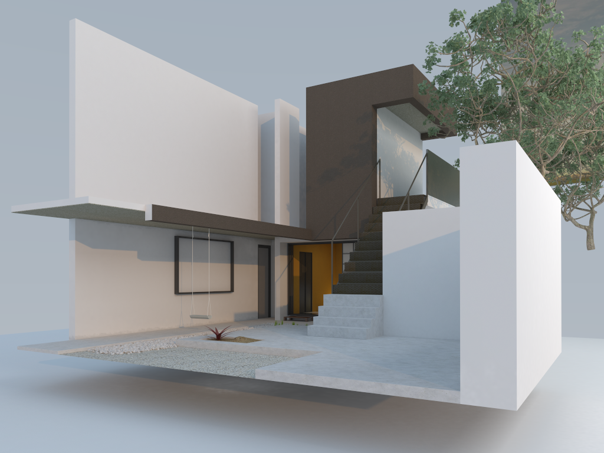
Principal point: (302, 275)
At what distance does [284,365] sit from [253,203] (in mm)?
8430

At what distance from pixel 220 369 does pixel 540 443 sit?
3779 mm

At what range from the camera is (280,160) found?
13621 mm

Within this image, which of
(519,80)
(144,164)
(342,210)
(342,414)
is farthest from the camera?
(342,210)

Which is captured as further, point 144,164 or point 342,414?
point 144,164

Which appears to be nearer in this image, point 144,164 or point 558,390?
point 558,390

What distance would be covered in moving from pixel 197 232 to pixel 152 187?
5.28ft

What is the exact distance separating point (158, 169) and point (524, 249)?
829cm

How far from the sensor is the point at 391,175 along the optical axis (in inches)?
510

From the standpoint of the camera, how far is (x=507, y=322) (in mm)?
4573

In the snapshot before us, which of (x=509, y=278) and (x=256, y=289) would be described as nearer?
(x=509, y=278)

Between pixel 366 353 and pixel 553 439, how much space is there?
2.51m

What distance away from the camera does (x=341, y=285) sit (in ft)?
33.2

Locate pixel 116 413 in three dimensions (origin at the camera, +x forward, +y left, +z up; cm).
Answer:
(694, 247, -183)

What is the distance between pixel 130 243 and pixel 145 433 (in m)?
5.32

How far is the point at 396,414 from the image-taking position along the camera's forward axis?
6.84 meters

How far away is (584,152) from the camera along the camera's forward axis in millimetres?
14565

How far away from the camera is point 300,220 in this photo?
1605 centimetres

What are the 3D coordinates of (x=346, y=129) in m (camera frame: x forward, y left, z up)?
(12.26, -1.05, 3.44)

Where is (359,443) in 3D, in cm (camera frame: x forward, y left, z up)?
(567, -63, -182)

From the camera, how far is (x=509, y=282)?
4563mm

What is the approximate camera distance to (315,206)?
12.7 meters

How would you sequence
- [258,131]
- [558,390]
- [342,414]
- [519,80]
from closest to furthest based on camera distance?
[342,414], [558,390], [519,80], [258,131]
